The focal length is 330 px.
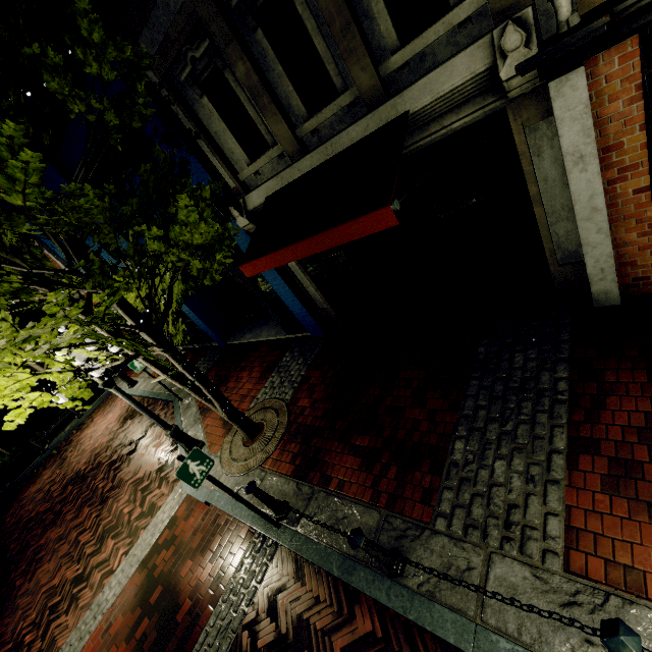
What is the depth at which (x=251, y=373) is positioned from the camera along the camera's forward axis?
9.20m

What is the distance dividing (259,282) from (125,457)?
6947 millimetres

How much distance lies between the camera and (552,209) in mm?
4383

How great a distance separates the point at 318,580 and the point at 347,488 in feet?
3.77

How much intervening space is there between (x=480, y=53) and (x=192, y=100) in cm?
480

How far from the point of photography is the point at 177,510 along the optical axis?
6770mm

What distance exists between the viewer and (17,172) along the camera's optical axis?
2666 millimetres

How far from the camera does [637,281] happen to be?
173 inches

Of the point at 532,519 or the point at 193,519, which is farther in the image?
the point at 193,519

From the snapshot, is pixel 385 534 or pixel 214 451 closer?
pixel 385 534

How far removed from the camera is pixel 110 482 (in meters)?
9.37

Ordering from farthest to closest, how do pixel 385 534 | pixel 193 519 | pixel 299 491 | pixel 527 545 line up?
pixel 193 519 > pixel 299 491 > pixel 385 534 > pixel 527 545

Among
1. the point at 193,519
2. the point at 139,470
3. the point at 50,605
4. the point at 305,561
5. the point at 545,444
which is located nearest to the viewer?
the point at 545,444

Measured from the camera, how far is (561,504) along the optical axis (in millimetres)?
3293

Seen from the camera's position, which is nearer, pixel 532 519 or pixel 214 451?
pixel 532 519

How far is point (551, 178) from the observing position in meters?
4.14

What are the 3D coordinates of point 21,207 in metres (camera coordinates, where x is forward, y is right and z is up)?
(3.03, -2.83, 1.10)

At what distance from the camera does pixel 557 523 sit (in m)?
3.21

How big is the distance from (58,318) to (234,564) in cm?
440

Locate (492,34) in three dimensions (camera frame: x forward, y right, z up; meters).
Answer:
(3.34, 1.71, 2.99)

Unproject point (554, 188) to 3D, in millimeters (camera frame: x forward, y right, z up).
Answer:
(4207, 2951, 1768)

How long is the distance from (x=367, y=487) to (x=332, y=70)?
5.82 meters

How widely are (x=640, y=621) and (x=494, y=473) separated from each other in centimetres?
150
